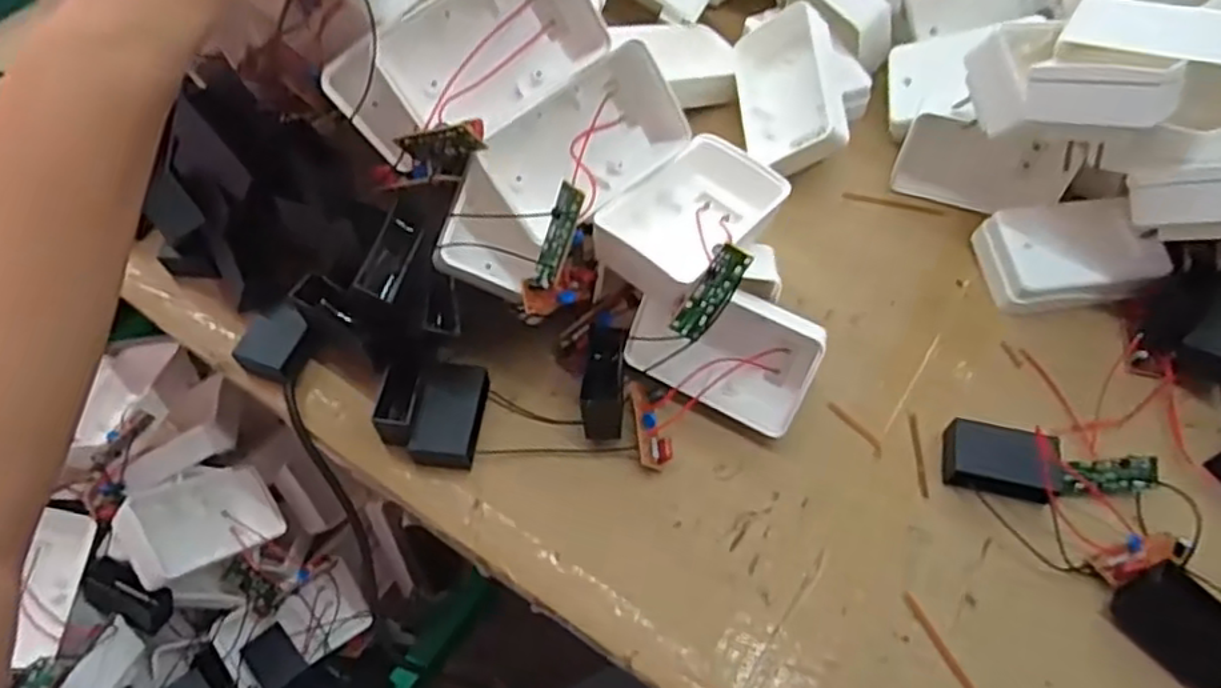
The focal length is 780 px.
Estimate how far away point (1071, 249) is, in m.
0.414
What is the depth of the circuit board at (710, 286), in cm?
33.9
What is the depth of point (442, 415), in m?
0.379
